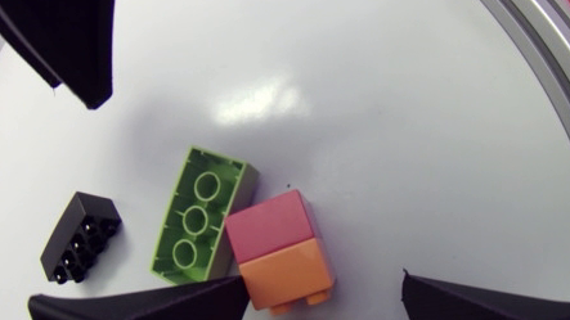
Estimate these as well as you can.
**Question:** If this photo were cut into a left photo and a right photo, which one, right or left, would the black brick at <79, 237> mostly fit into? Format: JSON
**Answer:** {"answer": "left"}

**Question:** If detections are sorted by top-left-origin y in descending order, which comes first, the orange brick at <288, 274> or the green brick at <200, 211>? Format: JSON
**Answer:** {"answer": "the orange brick"}

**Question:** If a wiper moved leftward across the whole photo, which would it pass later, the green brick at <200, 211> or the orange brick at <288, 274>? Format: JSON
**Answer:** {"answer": "the green brick"}

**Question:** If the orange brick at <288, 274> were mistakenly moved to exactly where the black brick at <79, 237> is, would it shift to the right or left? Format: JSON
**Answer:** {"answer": "left"}

